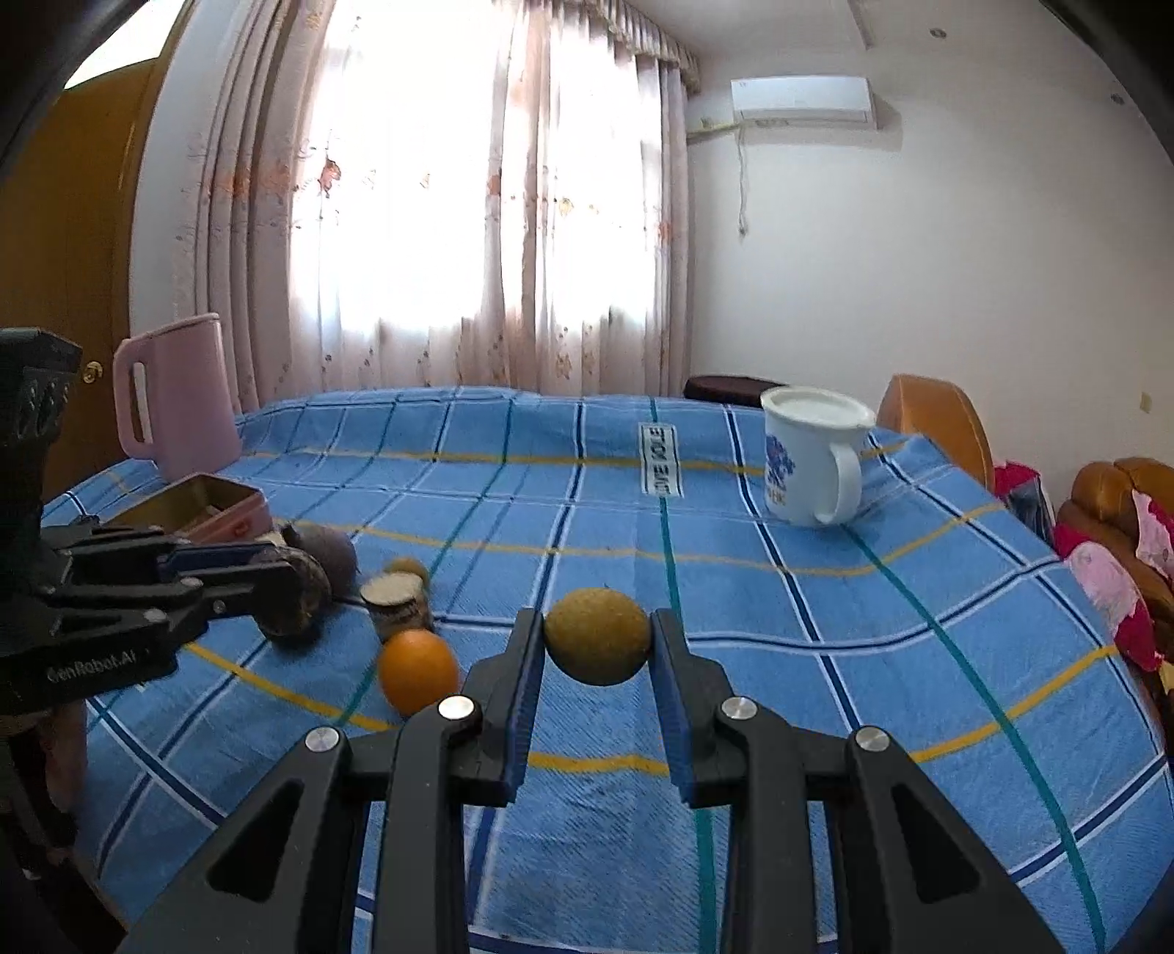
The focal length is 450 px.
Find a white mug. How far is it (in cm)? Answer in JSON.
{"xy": [817, 428], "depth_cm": 29.8}
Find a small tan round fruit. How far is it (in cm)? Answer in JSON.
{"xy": [405, 564], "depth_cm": 24.7}
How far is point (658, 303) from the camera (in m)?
2.140
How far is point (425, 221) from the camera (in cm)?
113.3
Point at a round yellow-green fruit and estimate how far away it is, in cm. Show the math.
Pixel: (596, 630)
Edge pixels: (597, 588), (597, 685)
Size in pixels = 685 - 588 = 97 px
Physical size ≈ 2.5 cm
Depth = focal length · physical size / size in pixels = 450 · 2.5 / 97 = 11.6 cm
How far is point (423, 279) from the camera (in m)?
1.226
